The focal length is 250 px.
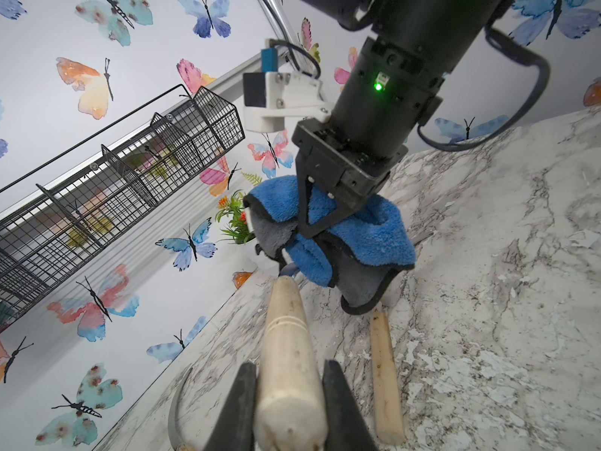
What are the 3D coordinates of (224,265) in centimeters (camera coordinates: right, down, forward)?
(-20.0, 9.9, 65.1)

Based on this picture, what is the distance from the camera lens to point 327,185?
0.169 m

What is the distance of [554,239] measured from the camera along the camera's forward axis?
0.988 ft

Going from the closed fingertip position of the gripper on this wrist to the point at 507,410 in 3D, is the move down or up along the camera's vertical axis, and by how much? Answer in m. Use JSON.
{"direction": "down", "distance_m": 0.084}

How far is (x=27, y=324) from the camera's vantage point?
424 millimetres

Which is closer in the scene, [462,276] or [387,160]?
[387,160]

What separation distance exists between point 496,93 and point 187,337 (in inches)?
33.01

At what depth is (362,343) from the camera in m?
0.322

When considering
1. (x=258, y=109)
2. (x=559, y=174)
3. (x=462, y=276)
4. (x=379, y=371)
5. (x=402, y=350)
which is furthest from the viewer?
(x=559, y=174)

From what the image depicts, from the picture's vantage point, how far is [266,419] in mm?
62

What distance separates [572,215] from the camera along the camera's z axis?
313 millimetres

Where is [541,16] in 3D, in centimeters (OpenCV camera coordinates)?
(39.1, -32.0, 45.3)

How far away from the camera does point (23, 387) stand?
1.372 feet

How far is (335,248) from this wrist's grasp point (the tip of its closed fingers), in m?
0.146

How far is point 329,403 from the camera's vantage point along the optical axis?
0.218ft

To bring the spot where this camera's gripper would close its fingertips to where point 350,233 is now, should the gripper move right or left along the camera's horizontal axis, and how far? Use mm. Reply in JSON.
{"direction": "right", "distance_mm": 45}

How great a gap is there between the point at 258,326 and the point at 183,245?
277mm

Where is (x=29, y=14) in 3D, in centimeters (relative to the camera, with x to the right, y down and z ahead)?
(-48.2, -35.1, 41.8)

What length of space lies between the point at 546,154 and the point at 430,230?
0.641 ft

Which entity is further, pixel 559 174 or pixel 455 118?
pixel 455 118

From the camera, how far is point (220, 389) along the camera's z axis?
38.4 cm

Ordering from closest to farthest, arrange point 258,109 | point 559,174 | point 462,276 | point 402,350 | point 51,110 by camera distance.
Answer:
point 258,109 → point 402,350 → point 462,276 → point 559,174 → point 51,110

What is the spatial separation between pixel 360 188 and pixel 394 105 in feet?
0.146

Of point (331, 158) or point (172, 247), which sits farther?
point (172, 247)

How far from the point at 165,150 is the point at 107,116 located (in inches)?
4.70

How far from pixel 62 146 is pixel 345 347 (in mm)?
600

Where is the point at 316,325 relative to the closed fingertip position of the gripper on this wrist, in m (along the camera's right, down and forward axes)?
(0.031, 0.090, 0.291)
